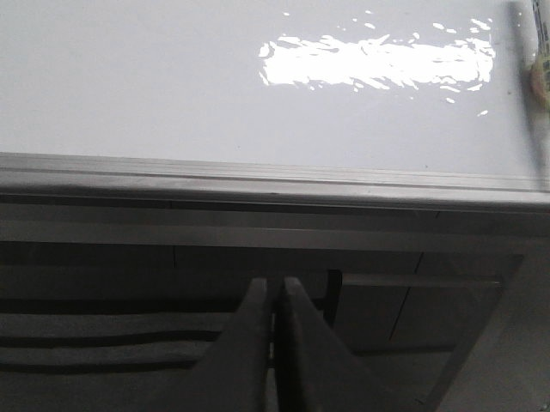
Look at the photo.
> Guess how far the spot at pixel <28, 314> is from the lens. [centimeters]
35.1 centimeters.
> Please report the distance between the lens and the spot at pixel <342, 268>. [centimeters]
34.8 centimeters.
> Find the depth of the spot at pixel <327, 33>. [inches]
10.3 inches.
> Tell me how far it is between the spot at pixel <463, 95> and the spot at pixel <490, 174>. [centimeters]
5.1 centimeters.
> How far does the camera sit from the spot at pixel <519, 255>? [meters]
0.337 meters.
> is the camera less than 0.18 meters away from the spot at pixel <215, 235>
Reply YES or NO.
NO.
